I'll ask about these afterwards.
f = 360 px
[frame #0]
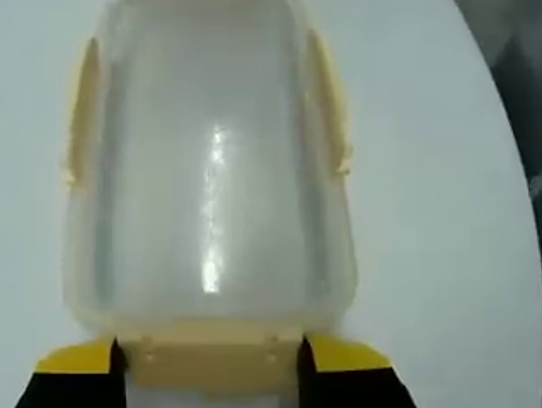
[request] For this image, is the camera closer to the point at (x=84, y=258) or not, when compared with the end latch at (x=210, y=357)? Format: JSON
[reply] {"value": false}
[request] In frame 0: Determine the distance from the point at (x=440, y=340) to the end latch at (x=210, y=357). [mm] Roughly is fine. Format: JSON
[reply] {"value_mm": 120}
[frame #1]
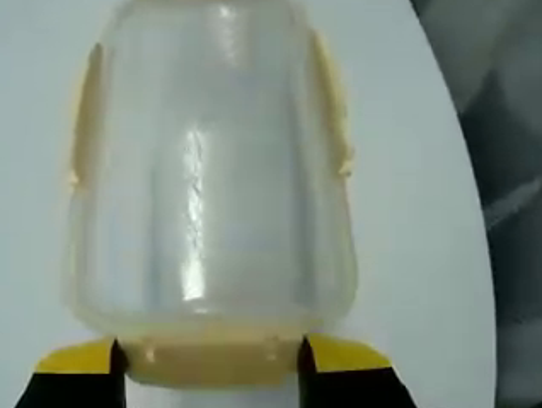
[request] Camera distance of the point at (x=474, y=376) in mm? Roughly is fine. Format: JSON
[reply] {"value_mm": 230}
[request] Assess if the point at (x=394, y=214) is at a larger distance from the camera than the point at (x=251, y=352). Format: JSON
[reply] {"value": true}
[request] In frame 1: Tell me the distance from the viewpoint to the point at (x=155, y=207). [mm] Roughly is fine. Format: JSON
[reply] {"value_mm": 184}
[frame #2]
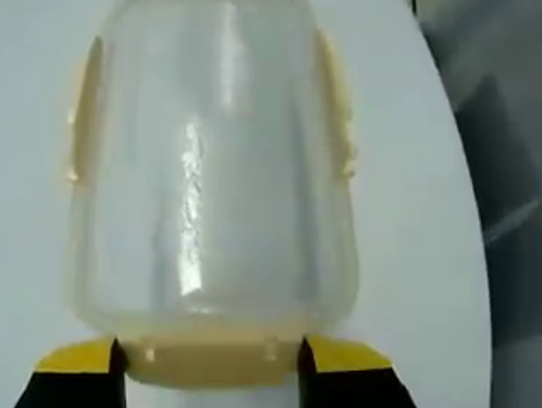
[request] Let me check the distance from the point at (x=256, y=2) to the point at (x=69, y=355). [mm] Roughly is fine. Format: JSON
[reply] {"value_mm": 199}
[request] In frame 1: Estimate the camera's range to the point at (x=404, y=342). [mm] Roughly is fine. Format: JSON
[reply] {"value_mm": 237}
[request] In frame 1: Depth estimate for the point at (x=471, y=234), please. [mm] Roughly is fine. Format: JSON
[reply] {"value_mm": 262}
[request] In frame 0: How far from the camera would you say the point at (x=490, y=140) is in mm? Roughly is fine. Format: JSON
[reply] {"value_mm": 207}
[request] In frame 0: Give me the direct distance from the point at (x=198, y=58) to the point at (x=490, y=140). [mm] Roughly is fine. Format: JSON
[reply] {"value_mm": 191}
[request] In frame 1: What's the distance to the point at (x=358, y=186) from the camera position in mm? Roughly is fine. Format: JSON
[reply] {"value_mm": 269}
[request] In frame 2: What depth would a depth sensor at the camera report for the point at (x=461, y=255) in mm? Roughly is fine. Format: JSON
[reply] {"value_mm": 264}
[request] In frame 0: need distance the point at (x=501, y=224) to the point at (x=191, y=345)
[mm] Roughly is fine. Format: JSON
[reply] {"value_mm": 187}
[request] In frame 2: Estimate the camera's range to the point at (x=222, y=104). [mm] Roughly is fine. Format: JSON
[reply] {"value_mm": 185}
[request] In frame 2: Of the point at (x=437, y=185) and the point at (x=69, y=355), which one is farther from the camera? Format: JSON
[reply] {"value": "point at (x=437, y=185)"}
